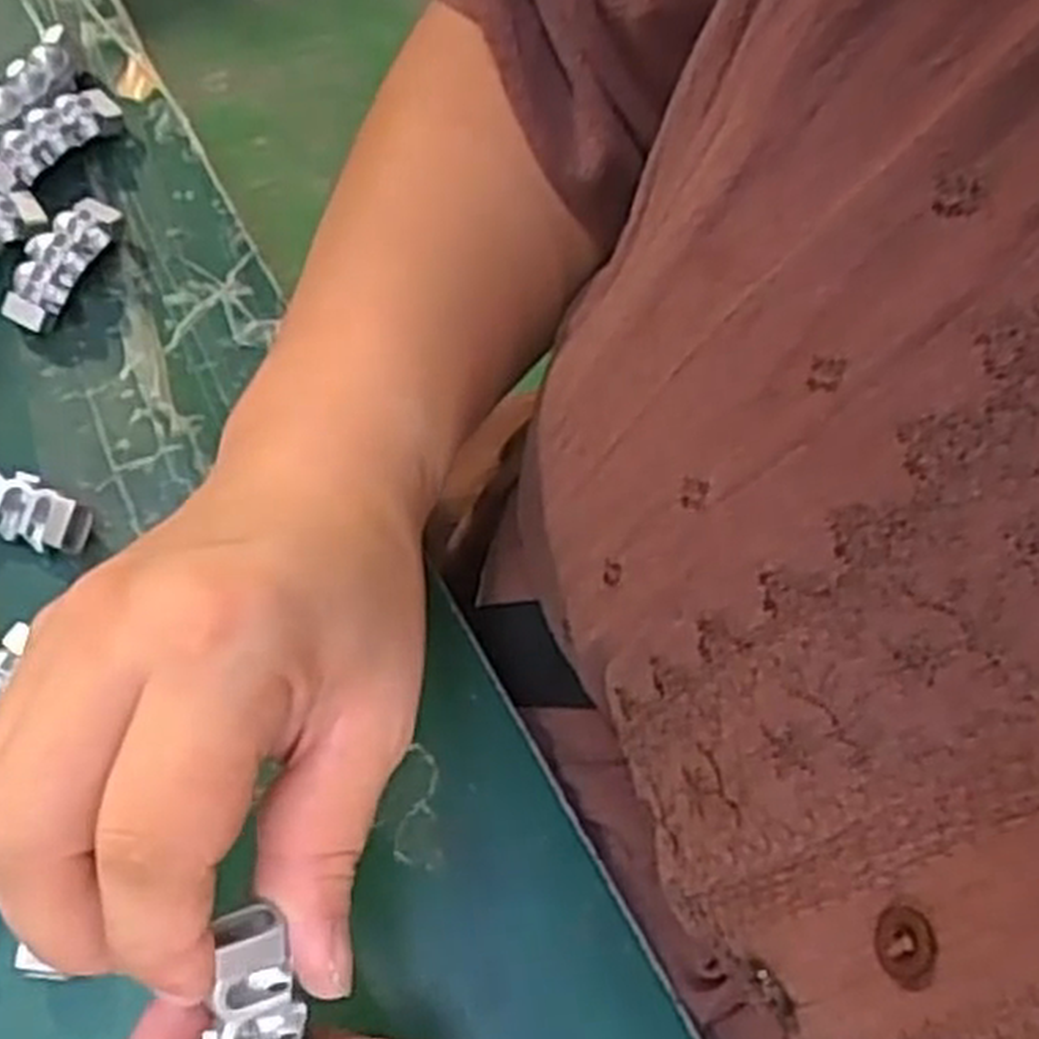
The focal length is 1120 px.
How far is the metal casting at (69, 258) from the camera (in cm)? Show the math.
Opposite edges: (99, 201), (12, 323)
Actual span ≈ 4.8 cm
Span in pixels = √((99 − 12)² + (323 − 201)²) = 150 px
Depth = focal length × actual span / span in pixels = 1120 × 4.8 / 150 = 35.8 cm
